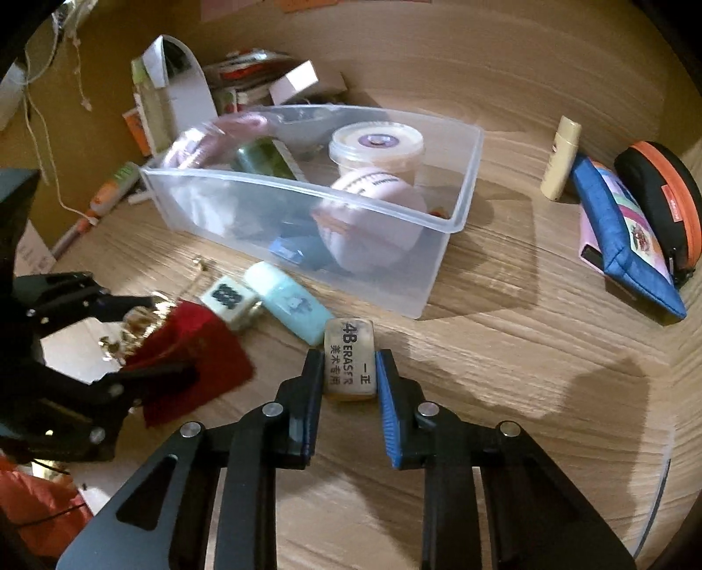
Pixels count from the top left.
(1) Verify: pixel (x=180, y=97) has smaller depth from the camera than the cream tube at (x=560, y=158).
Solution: no
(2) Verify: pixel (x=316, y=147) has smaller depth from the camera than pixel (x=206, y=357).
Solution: no
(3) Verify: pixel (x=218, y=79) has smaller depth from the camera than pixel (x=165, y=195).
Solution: no
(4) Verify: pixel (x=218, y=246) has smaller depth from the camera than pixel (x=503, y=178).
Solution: yes
